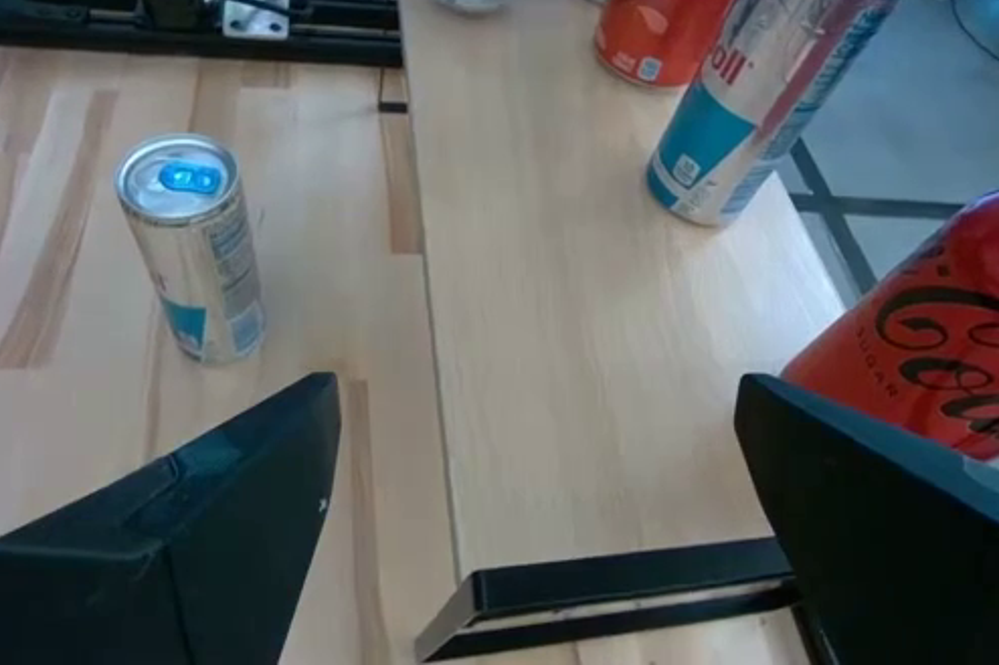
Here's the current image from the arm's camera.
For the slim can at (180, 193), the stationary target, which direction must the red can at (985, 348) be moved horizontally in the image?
left
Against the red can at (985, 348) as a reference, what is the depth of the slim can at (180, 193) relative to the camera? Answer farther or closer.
farther
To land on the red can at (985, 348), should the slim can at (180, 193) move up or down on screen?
down
